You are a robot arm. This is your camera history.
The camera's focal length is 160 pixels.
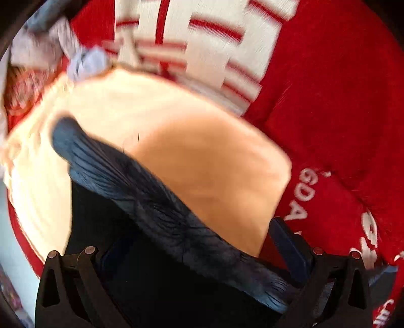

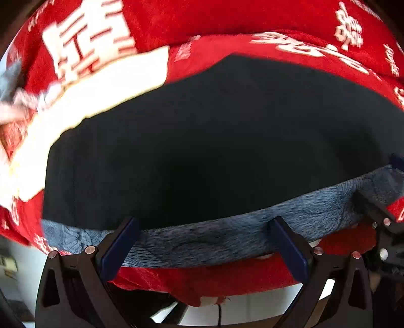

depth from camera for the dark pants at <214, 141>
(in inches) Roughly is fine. 5 inches.
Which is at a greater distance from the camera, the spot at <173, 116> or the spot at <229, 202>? The spot at <173, 116>.
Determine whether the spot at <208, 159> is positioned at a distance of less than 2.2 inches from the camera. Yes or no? No.
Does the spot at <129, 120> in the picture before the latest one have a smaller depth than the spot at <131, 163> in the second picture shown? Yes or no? No.
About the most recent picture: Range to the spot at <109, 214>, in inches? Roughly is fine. 5 inches.
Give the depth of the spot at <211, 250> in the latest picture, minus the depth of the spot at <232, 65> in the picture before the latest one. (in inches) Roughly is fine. -3 inches.
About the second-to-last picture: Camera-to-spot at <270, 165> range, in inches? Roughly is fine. 8 inches.
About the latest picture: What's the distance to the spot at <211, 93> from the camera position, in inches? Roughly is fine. 5 inches.
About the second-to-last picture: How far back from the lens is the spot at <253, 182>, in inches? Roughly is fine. 8 inches.
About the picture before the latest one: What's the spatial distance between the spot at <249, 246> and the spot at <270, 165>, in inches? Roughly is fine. 4 inches.
